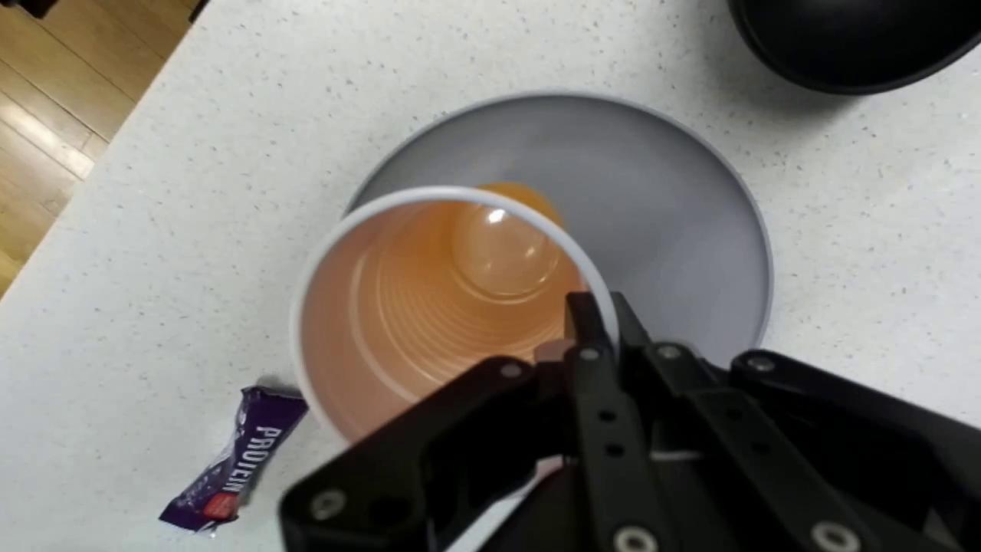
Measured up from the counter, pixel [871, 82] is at 5.9 cm.
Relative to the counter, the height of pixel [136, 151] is 0.0 cm.
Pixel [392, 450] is 23.6 cm above the counter.
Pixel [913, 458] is 23.3 cm above the counter.
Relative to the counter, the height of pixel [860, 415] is 22.5 cm.
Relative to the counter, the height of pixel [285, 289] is 0.0 cm.
